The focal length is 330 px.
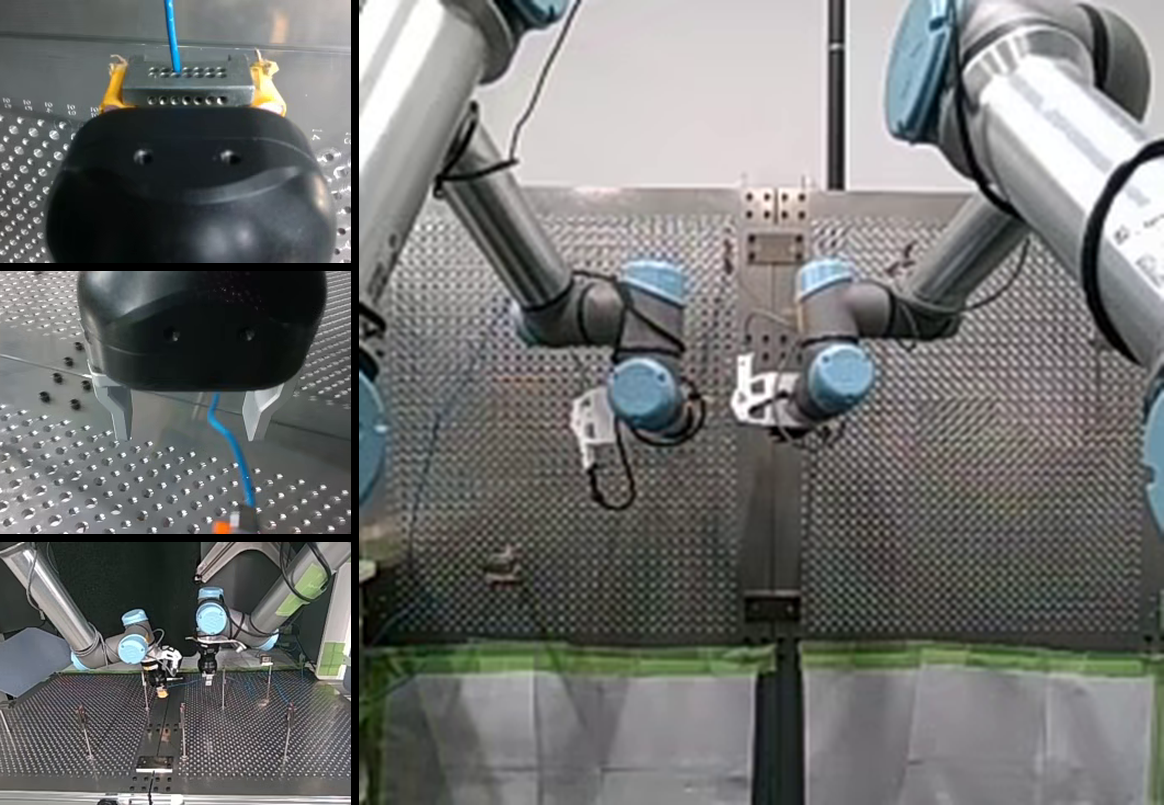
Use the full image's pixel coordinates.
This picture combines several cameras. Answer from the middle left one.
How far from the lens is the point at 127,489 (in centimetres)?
26.5

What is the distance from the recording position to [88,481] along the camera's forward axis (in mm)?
264

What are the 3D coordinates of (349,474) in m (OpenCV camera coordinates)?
(0.163, 0.068, 0.320)

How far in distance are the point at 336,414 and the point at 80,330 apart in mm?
315

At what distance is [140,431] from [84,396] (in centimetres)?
7.0

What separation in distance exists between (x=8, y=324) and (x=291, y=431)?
343mm

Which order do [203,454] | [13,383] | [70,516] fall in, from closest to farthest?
[70,516]
[203,454]
[13,383]

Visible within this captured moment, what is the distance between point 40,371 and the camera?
346 millimetres

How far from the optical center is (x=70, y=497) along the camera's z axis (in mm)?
251

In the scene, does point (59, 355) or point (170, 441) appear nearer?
point (170, 441)

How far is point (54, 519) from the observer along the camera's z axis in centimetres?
23.7

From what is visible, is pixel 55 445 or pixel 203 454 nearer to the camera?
pixel 55 445

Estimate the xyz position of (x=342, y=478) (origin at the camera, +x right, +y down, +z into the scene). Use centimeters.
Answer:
(15.4, 7.1, 31.5)

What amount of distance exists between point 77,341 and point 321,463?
0.292 meters

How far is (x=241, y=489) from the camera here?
28.5cm

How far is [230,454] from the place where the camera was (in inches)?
12.24

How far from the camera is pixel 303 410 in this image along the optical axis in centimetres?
37.6
